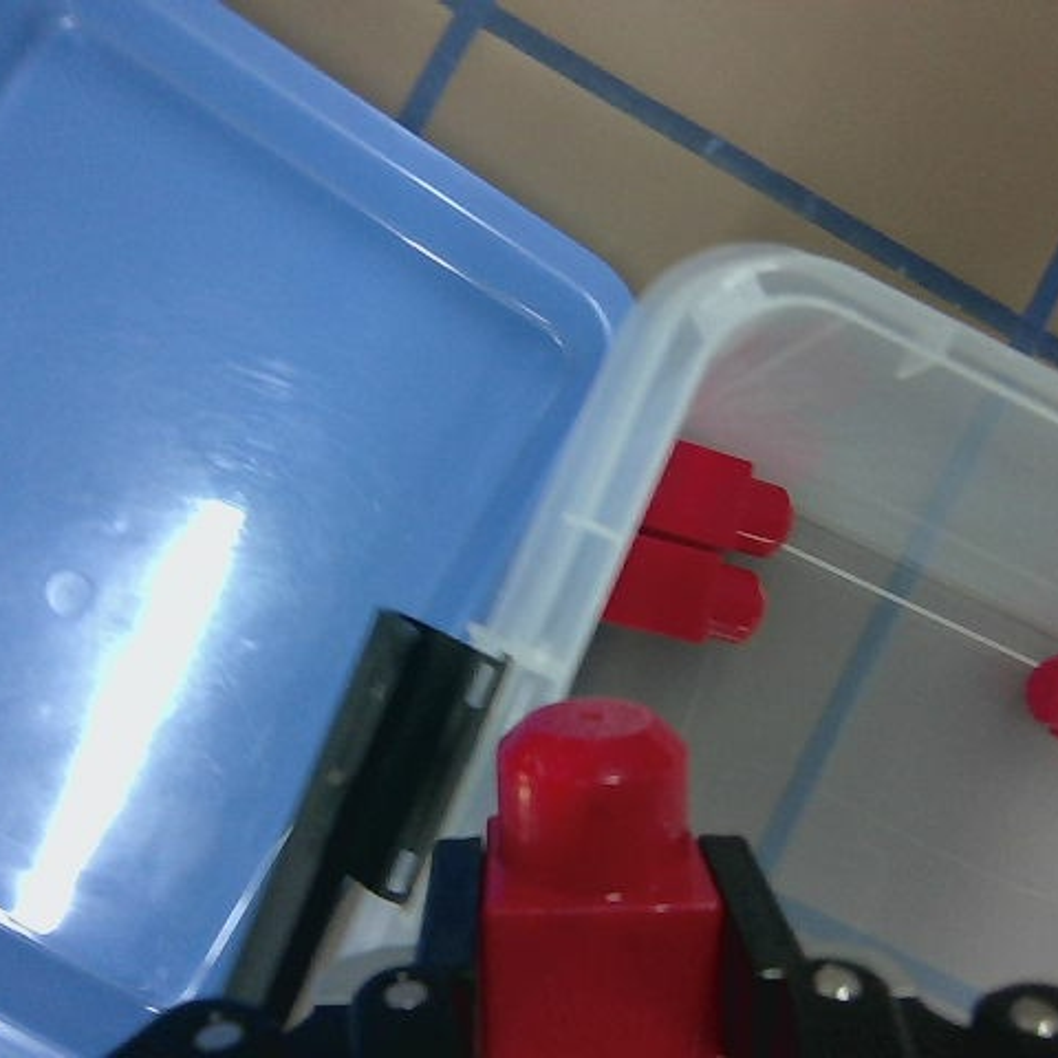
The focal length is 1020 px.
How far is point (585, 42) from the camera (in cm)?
37.2
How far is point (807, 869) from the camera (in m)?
0.385
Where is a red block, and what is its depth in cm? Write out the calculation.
Location: (591, 871)
Endpoints: (483, 878), (710, 878)
Size in the image = 710 − 483 = 227 px
Physical size ≈ 3.1 cm
Depth = focal length × physical size / size in the image = 1020 × 3.1 / 227 = 13.9 cm
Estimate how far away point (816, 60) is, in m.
0.379
